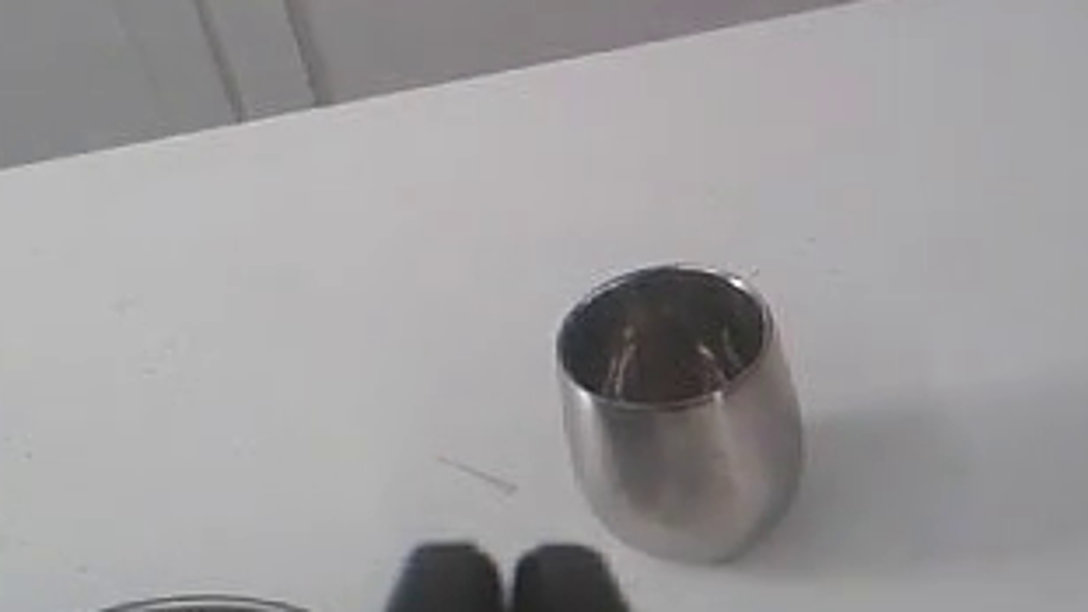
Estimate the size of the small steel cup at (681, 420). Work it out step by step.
Real size ≈ 9.5 cm
Edge pixels: (644, 269), (717, 561)
Apparent size = sqrt((717 - 644)^2 + (561 - 269)^2) = 301 px
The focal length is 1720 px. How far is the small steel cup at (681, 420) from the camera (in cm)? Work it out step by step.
Depth = focal length * real size / apparent size = 1720 * 9.5 / 301 = 54.3 cm
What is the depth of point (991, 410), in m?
0.580
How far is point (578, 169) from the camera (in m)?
0.752
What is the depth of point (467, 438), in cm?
62.7
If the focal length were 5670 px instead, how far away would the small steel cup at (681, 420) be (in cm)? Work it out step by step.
Depth = focal length * real size / apparent size = 5670 * 9.5 / 301 = 179.0 cm
